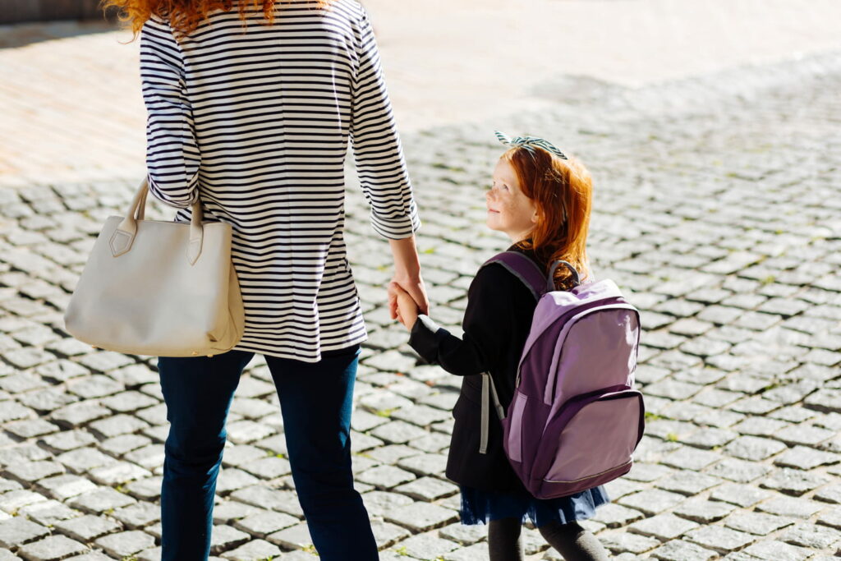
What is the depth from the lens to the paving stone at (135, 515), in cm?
738.3
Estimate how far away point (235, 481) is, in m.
7.959
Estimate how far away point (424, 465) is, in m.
8.219
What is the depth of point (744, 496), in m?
7.664
